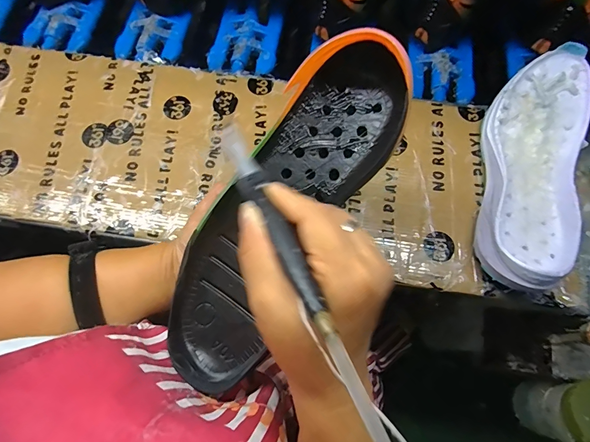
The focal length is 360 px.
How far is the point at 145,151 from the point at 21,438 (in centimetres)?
34.2

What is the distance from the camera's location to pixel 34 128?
449 millimetres

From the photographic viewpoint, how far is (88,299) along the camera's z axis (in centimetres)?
29.7

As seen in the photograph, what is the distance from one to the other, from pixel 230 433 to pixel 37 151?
0.42 m

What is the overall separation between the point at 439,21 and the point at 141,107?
40.1cm

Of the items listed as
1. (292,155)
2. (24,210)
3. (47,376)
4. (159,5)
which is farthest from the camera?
(159,5)

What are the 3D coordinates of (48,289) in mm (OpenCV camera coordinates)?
(-201, 56, 292)

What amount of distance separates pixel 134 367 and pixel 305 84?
8.92 inches

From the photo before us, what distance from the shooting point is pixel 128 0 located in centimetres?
56.5

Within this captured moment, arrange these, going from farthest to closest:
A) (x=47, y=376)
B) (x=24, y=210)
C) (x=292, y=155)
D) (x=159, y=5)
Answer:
(x=159, y=5), (x=24, y=210), (x=292, y=155), (x=47, y=376)

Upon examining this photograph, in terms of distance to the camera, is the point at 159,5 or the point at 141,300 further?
the point at 159,5

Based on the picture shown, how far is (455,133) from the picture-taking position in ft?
1.45

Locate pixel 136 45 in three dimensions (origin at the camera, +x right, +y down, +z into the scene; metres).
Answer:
(-0.231, -0.257, 0.533)

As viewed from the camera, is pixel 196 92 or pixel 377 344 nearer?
pixel 196 92

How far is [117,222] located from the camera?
40.8 centimetres

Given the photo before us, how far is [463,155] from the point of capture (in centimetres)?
43.1

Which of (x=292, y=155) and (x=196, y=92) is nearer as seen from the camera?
(x=292, y=155)

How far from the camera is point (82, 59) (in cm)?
48.4

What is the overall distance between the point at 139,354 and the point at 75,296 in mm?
101

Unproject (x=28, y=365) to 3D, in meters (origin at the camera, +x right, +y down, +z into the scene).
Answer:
(-0.137, 0.074, 0.184)

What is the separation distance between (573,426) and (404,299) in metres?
0.65

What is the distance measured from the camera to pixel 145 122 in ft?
1.48

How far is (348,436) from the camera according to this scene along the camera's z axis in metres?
0.19
